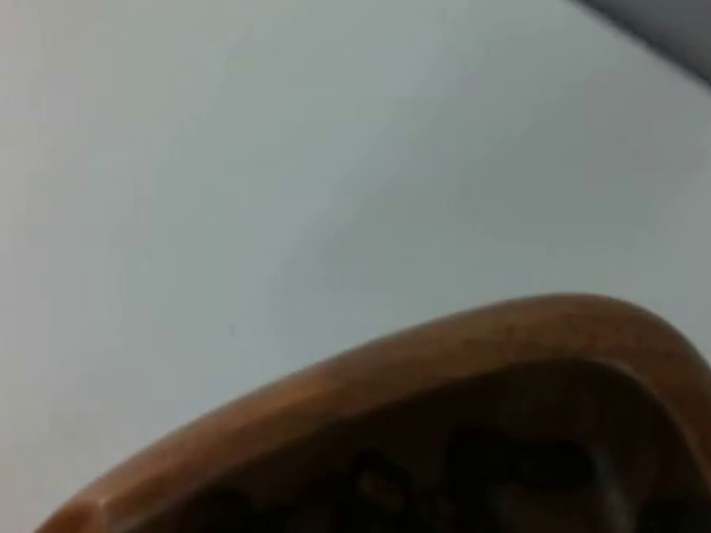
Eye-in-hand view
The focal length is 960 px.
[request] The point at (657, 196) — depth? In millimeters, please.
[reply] Around 335 millimeters.
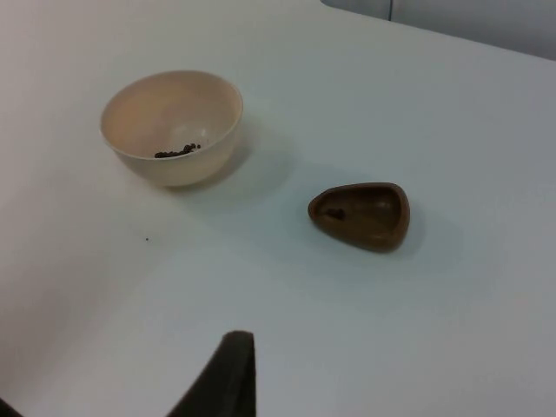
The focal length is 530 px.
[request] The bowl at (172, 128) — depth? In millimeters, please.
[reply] Around 611 millimeters.
